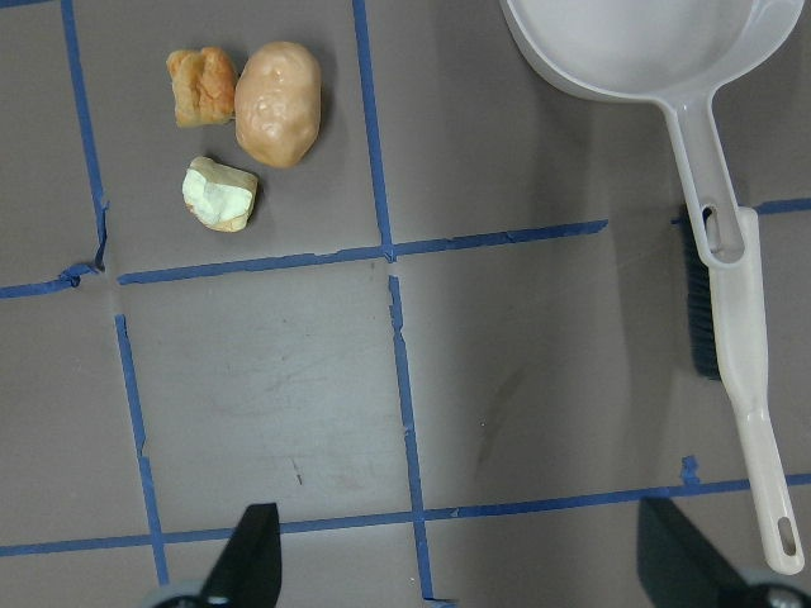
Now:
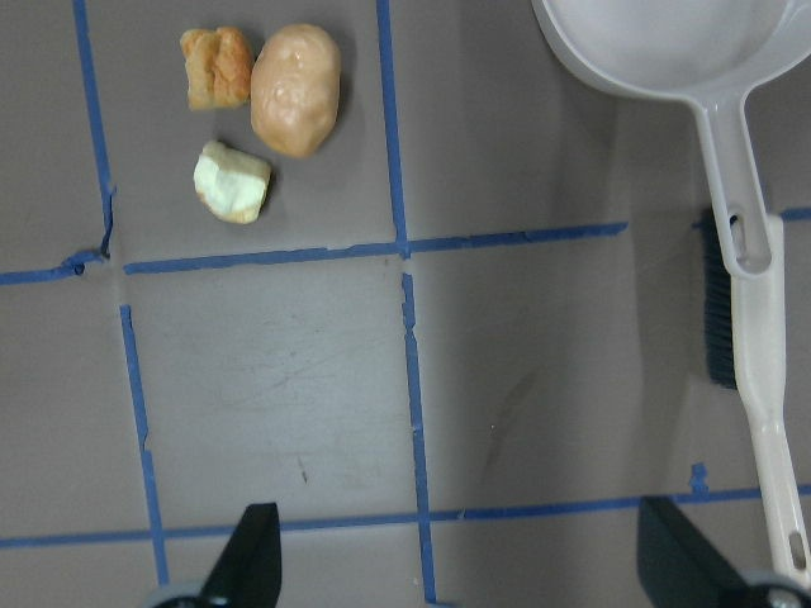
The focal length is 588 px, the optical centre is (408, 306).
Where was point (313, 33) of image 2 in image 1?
[293, 49]
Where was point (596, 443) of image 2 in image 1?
[585, 439]
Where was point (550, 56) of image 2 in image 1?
[525, 62]
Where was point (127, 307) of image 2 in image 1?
[122, 317]
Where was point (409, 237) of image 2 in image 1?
[394, 241]
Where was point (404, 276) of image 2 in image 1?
[391, 279]
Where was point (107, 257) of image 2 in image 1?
[101, 269]
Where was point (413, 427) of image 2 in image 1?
[405, 427]
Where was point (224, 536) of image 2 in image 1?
[223, 537]
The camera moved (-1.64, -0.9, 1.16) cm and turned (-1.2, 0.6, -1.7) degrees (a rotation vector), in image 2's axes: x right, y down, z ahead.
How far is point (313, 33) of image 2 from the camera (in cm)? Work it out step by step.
Same point in image 1: (293, 49)
Lens distortion: small
Without the rotation = (293, 49) rotated by (1.2, -0.6, 1.7) degrees = (293, 30)
Disparity in x = 293 - 313 = -20 px
Pixels from centre = 293 - 408 = -115 px
Depth = (focal length × move right - pixels from centre × move ahead) / disparity = (588 × (-1.64) - (-115) × 1.16) / (-20) = (-964.32 - (-133.4)) / (-20) = -830.92 / (-20) = 41.5 cm
